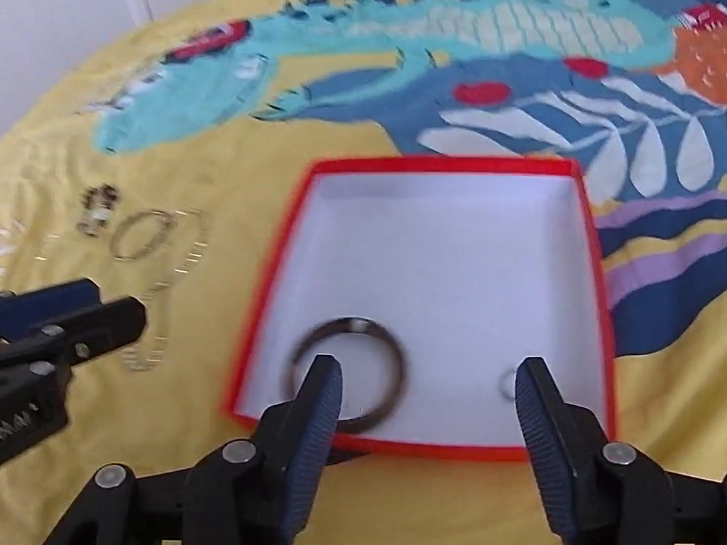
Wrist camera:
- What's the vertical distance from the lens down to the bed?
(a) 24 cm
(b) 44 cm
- (a) 24 cm
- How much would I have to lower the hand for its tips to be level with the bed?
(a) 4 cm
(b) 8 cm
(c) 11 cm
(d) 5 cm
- (c) 11 cm
